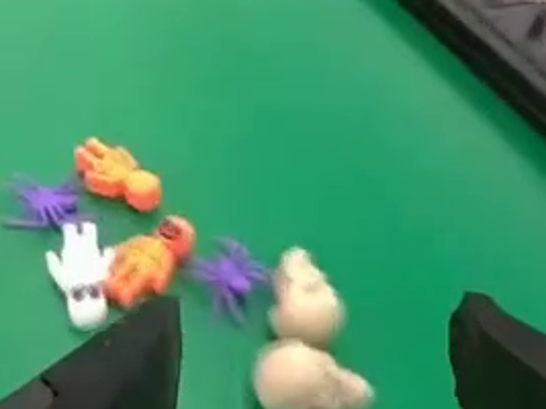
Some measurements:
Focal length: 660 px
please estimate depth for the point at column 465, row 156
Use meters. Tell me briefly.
0.29 m or so.
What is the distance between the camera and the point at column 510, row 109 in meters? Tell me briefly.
About 0.32 m from the camera.
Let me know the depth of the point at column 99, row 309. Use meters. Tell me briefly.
Approximately 0.21 m.
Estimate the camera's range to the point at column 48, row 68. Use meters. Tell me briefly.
Around 0.29 m.
